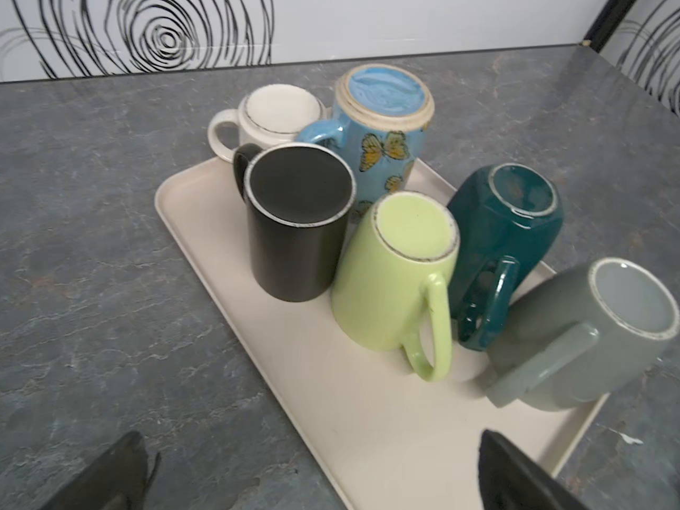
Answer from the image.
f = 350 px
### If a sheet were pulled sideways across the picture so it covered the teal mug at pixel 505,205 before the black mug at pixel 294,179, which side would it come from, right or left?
Right.

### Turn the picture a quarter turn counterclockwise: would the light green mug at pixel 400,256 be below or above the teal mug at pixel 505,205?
Below.

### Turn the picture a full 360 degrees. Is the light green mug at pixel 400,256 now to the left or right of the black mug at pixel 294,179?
Right.

